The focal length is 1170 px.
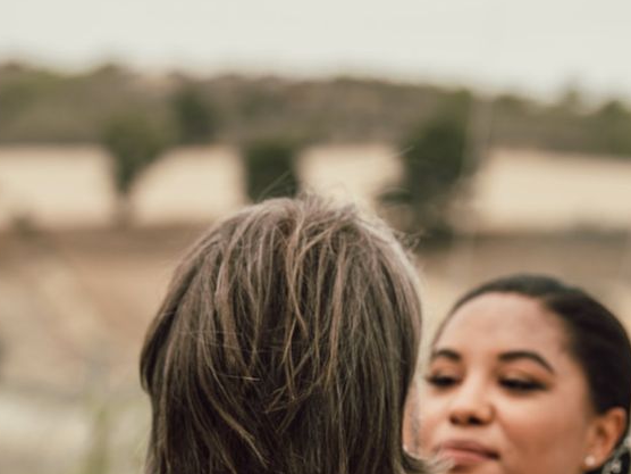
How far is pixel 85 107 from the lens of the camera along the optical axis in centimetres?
2527

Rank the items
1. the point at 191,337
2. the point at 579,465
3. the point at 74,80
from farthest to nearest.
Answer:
the point at 74,80
the point at 579,465
the point at 191,337

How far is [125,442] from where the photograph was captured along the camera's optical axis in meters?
3.92

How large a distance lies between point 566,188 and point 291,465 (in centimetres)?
2680

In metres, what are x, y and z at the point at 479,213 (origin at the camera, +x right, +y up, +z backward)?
(3.72, 0.54, -26.58)

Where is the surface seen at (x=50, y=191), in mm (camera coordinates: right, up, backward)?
(-5151, 883, -22864)

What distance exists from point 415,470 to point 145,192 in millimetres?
23676

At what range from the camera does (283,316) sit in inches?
74.8

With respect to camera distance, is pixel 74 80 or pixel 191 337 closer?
pixel 191 337

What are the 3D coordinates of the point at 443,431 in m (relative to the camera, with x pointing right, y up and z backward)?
(0.32, -0.49, -2.95)

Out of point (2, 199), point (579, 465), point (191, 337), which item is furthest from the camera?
point (2, 199)

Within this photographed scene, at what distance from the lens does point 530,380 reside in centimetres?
307

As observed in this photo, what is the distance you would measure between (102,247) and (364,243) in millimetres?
22547

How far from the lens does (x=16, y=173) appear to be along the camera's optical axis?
69.7 ft

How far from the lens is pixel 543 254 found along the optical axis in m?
26.0

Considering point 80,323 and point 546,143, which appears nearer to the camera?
point 80,323

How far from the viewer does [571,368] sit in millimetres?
3149

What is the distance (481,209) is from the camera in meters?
26.9

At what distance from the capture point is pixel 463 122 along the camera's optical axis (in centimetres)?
2732

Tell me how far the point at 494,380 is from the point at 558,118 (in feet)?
88.9

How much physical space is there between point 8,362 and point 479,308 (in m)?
17.4

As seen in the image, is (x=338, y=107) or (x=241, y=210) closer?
(x=241, y=210)

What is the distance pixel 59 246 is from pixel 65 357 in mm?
3997
